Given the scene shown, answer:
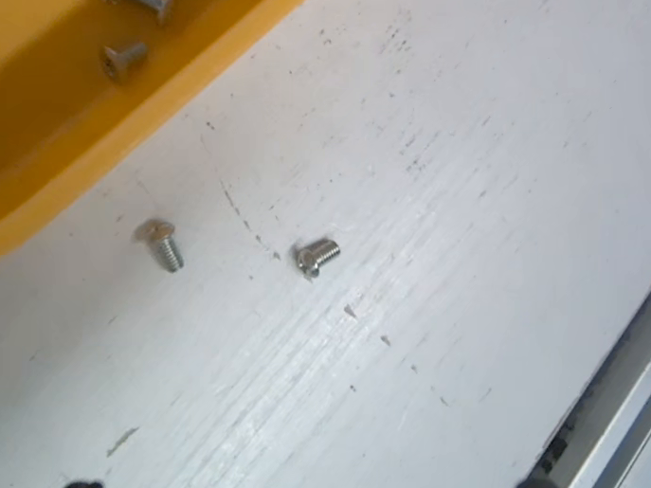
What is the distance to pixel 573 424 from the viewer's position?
251mm

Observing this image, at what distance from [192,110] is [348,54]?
0.183ft

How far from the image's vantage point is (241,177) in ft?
0.66

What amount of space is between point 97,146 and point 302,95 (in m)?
0.09

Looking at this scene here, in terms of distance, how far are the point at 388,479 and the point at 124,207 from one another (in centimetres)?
12.1

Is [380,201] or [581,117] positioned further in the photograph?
[581,117]

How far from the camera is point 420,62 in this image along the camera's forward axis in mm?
219

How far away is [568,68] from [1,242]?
0.21 m

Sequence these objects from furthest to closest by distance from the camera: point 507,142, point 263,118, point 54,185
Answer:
1. point 507,142
2. point 263,118
3. point 54,185

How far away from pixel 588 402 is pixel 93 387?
0.586ft

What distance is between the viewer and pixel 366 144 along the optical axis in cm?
21.4

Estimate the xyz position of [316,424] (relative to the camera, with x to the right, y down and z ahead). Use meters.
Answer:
(-0.003, 0.053, 0.215)

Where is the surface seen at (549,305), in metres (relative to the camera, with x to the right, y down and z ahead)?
(0.083, 0.020, 0.244)

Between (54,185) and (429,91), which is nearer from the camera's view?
(54,185)

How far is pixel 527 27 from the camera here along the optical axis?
233 mm

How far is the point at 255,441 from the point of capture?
0.683ft

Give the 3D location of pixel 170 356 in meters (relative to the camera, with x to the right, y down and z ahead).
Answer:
(-0.047, 0.030, 0.197)

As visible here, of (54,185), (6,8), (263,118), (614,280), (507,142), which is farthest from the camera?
(614,280)

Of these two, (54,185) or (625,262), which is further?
(625,262)

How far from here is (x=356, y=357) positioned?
0.716ft

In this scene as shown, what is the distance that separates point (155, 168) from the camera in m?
0.19

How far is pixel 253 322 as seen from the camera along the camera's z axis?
20.5cm

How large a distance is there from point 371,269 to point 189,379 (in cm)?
6.7
